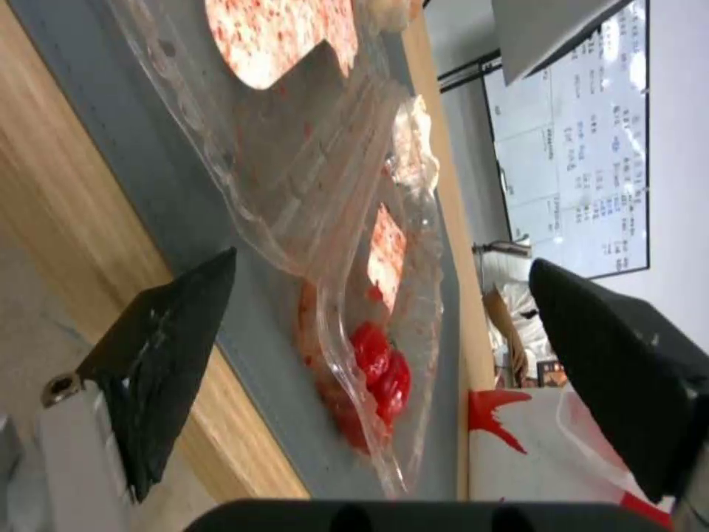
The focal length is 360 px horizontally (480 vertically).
Give me the depth of the spot at pixel (x=510, y=116). Round it.
Answer:
260cm
Which one's nearer, the spot at pixel (x=224, y=384) or the spot at pixel (x=546, y=199)?
Answer:
the spot at pixel (x=224, y=384)
Camera distance of the spot at pixel (x=588, y=475)? Round it.
Answer:
34cm
What distance separates the spot at pixel (x=550, y=241) from the camera? Round it.
Answer:
302cm
in the picture how much farther away the spot at pixel (x=532, y=399) is than the spot at pixel (x=162, y=315)
Round it.
Answer:
37cm
What's the distance between the spot at pixel (x=224, y=384) and the spot at pixel (x=162, y=315)? Round it.
Answer:
4cm
